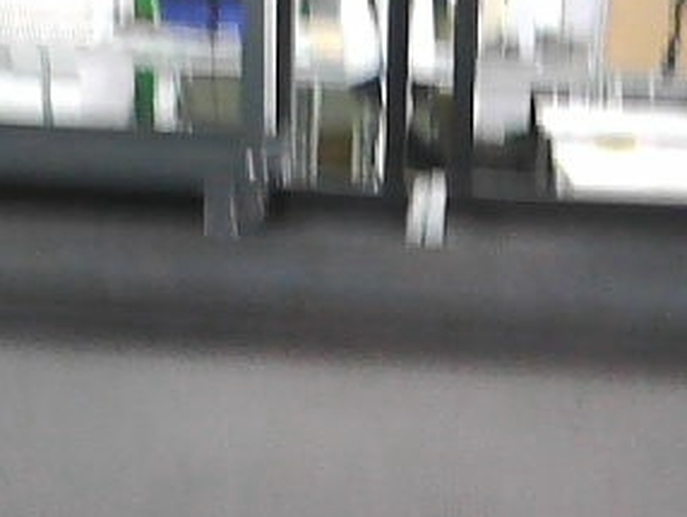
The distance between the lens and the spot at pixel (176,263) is 96cm.
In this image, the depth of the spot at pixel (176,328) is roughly 96cm.
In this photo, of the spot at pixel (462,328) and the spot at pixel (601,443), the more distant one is the spot at pixel (462,328).
